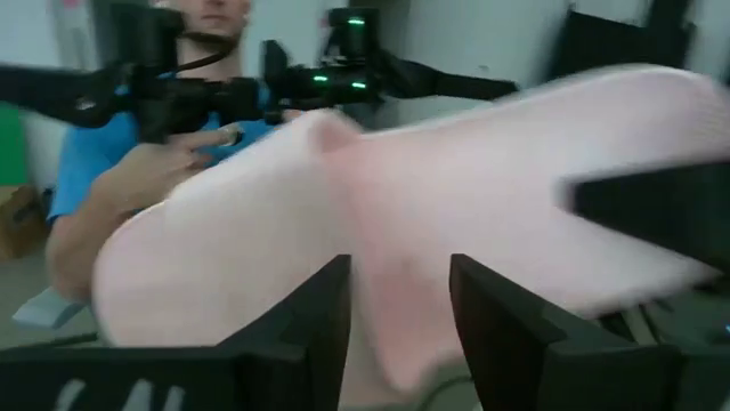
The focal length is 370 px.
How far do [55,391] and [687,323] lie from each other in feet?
2.888

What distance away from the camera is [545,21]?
8.363 feet

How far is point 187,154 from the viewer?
0.362m

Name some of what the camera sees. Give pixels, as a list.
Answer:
- slide (434, 217)

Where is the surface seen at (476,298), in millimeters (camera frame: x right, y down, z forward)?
(24, 22, 87)

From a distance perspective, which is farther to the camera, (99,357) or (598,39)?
(598,39)

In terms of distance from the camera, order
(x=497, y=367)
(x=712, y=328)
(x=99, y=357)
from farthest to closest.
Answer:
(x=712, y=328) > (x=497, y=367) > (x=99, y=357)

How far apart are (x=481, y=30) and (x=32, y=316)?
298.5 centimetres

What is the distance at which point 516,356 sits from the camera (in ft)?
0.228

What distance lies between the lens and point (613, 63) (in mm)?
2415

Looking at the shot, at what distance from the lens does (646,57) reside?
2.394 metres

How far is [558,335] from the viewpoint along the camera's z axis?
0.063m

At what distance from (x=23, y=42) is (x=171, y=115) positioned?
3022 mm

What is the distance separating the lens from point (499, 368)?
76 millimetres

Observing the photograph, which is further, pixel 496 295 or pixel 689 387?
pixel 496 295

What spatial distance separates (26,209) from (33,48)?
105.7 cm

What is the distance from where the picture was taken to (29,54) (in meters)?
2.400

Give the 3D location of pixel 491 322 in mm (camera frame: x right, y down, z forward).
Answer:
(25, 25, 79)
